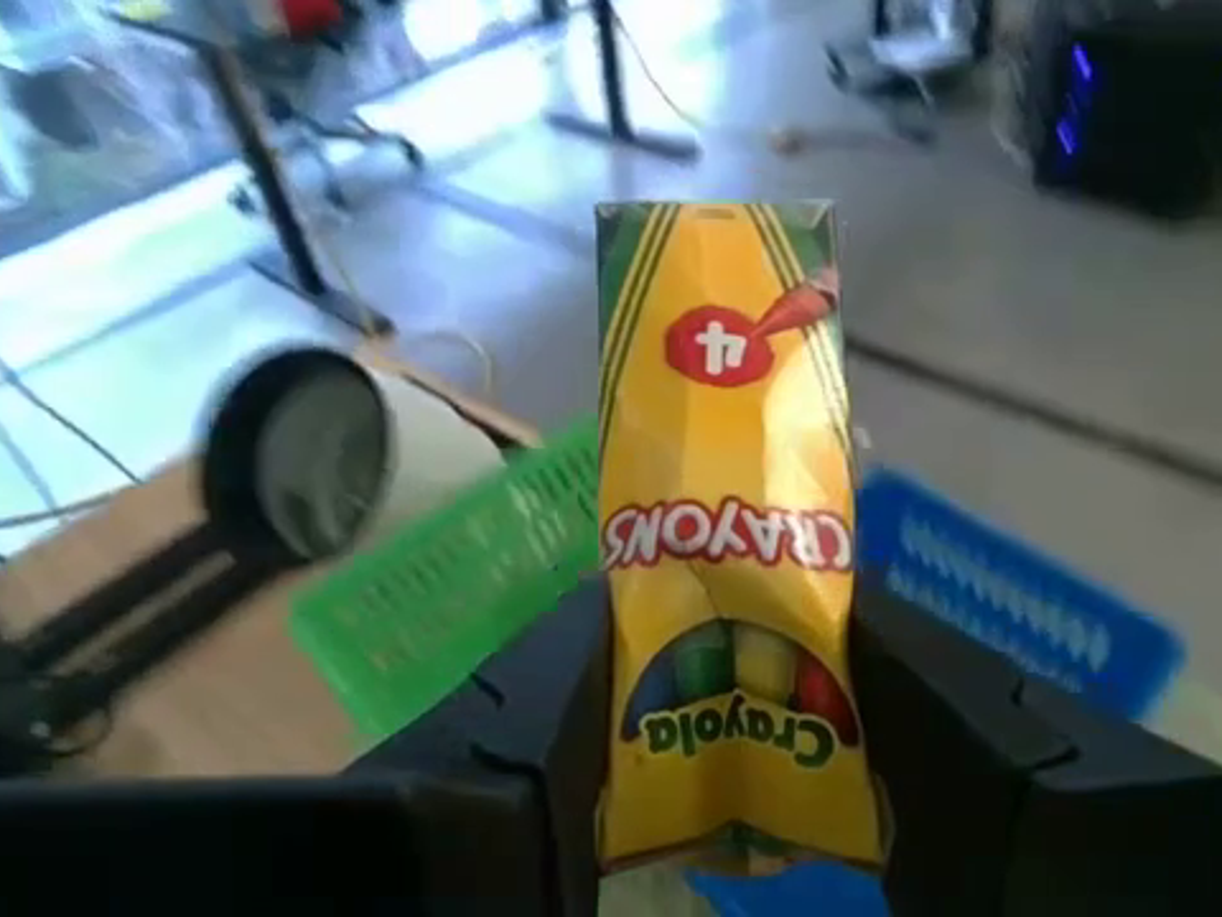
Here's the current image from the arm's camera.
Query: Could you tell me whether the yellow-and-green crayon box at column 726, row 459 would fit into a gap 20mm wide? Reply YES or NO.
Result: NO
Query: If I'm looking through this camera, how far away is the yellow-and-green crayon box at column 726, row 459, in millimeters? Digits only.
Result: 100
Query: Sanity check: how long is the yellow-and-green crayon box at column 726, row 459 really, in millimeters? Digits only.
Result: 78
